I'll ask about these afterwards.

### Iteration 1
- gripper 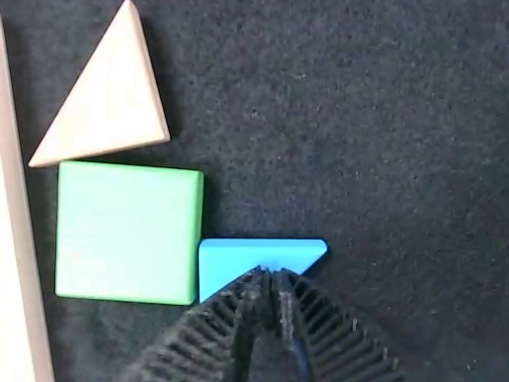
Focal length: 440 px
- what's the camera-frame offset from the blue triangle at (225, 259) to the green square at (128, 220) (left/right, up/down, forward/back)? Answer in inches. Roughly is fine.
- Left 1 inch / up 0 inches / back 0 inches
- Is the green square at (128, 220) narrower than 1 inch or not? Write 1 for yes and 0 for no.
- 0
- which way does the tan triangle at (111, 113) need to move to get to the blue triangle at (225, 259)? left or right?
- Right

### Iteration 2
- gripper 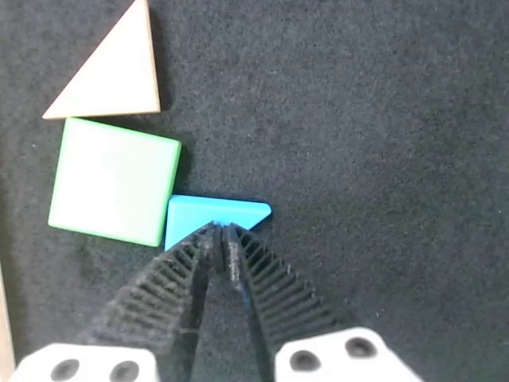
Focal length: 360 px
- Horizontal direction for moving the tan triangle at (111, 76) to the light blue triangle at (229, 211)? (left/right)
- Right
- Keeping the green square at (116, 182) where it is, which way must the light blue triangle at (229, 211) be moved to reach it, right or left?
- Left
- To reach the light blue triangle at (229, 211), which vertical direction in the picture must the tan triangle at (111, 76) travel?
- Down
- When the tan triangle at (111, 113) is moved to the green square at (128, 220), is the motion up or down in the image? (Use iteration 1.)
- Down
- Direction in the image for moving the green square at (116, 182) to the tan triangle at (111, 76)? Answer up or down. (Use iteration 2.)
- Up
